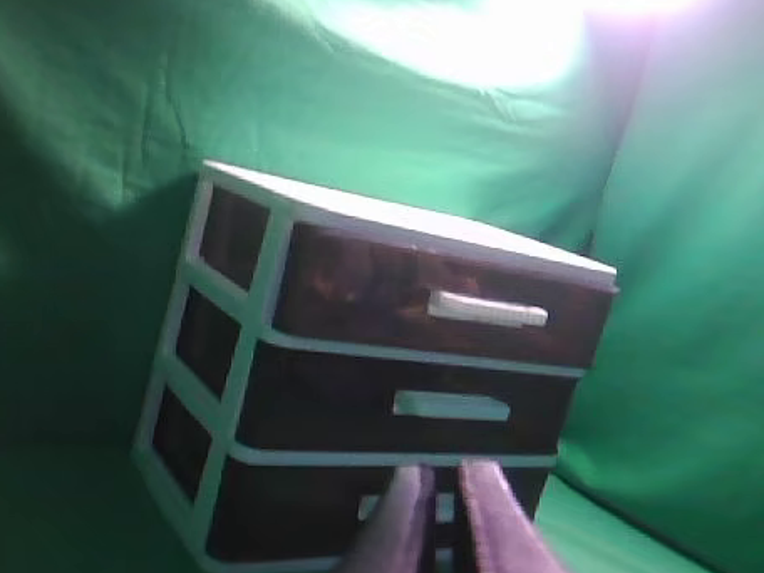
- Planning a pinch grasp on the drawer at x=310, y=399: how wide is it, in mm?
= 76
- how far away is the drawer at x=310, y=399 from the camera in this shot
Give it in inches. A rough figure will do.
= 24
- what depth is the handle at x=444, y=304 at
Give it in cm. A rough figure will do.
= 63
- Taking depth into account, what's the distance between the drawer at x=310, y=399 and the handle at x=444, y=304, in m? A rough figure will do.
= 0.12
